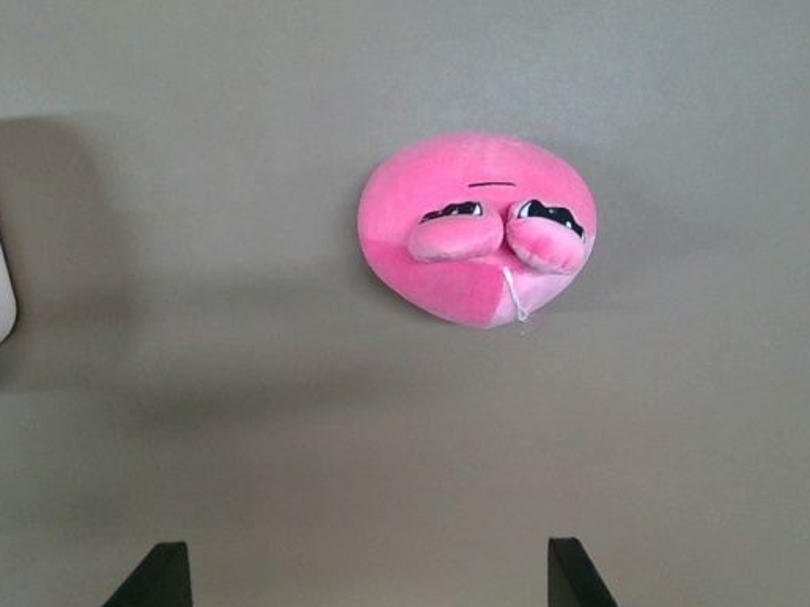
(1) Should the hand be moved left or right to match up with the toy seen at x=477, y=225? Tell me briefly.
Solution: Right, no doubt.
(2) Where is the toy seen at x=477, y=225 vertically relative to where my hand is pointing, in the wrist camera image, in m? Tell me briefly.
Solution: Looks like 0.099 metres up.
(3) The toy seen at x=477, y=225 — how far ahead of the fingertips along the approach axis, in m? Tell me briefly.
Solution: Around 0.225 metres forward.
